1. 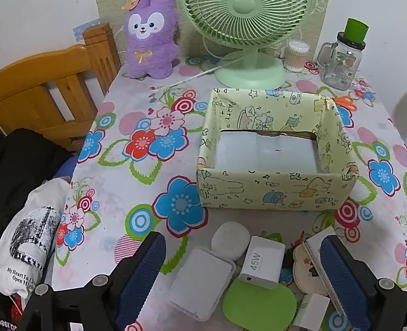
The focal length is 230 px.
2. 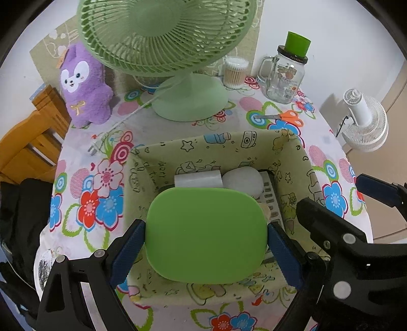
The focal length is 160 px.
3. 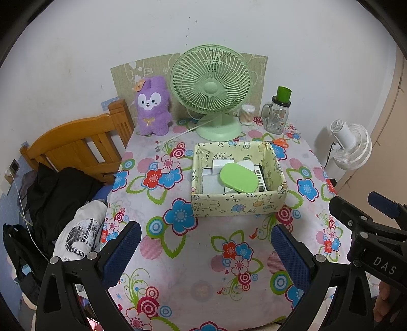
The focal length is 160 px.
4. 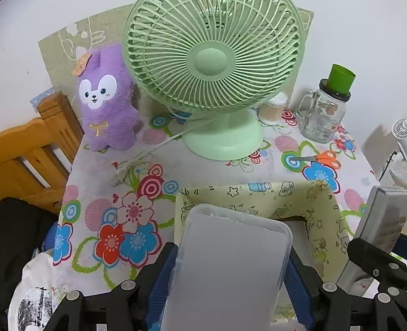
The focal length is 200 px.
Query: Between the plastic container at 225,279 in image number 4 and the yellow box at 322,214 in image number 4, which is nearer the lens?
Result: plastic container
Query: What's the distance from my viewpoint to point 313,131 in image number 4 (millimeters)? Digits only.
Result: 395
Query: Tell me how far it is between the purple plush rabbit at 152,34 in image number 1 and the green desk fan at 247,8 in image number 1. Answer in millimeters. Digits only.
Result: 243
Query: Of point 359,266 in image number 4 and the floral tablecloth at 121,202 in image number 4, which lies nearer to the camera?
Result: point 359,266 in image number 4
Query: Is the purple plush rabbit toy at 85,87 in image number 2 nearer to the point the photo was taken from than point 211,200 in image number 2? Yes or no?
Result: no
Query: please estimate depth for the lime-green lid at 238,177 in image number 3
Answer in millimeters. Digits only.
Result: 350
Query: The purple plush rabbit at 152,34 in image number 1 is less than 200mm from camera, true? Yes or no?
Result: no
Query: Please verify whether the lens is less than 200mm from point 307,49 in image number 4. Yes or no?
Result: no
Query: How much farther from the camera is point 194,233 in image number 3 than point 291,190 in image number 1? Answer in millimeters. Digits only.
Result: 83
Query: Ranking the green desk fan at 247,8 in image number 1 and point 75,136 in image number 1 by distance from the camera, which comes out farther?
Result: point 75,136 in image number 1
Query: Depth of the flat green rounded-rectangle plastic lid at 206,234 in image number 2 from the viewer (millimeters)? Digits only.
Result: 103
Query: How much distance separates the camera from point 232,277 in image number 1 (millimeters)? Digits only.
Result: 267
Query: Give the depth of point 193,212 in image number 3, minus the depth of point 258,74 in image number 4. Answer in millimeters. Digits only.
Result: 166
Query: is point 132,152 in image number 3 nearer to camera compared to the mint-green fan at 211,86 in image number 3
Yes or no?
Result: no
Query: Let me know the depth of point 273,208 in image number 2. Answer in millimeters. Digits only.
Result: 194
